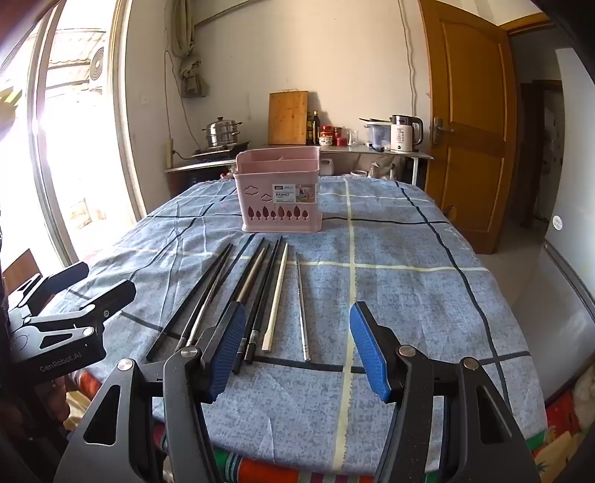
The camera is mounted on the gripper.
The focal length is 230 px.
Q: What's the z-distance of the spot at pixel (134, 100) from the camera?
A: I'd say 99.4 cm.
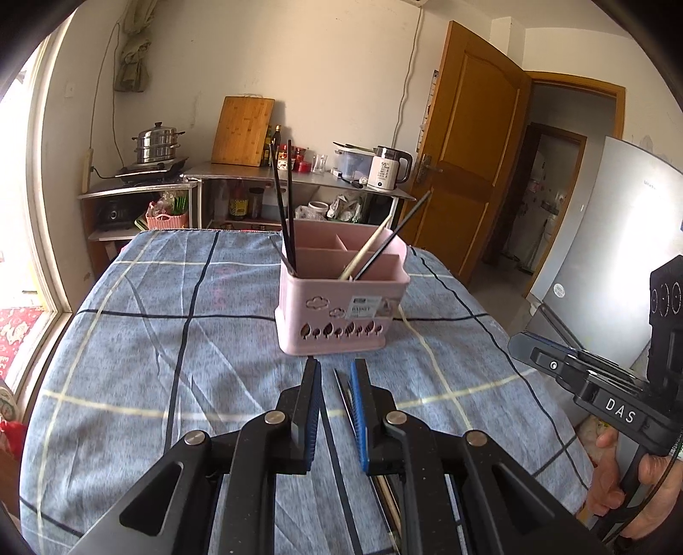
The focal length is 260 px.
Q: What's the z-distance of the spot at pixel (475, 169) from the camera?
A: I'd say 138.1 cm.
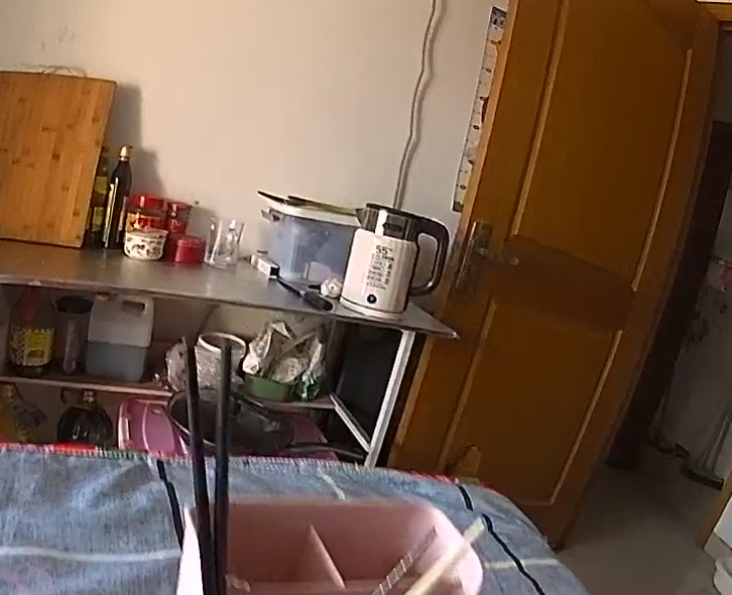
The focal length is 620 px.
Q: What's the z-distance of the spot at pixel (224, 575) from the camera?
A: I'd say 22.4 cm.
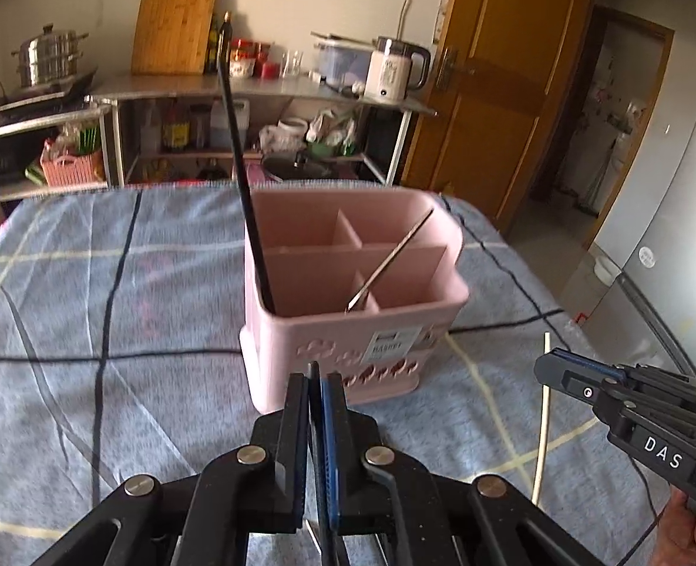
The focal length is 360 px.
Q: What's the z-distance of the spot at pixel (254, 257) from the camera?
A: I'd say 19.6 cm.
